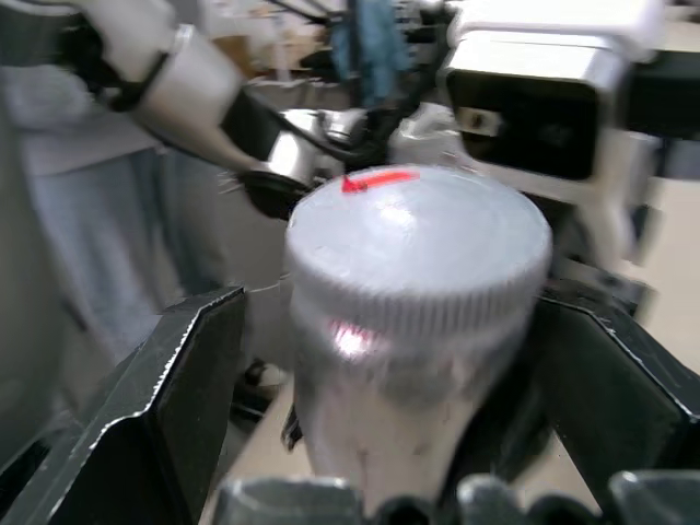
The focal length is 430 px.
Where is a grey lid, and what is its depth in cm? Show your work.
Pixel: (441, 252)
Edges: (288, 251), (549, 251)
Size in pixels = 549 - 288 = 261 px
Physical size ≈ 4.8 cm
Depth = focal length * physical size / size in pixels = 430 * 4.8 / 261 = 7.9 cm
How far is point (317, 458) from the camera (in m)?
0.097
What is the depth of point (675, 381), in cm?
6.1
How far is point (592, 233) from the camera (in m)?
0.130
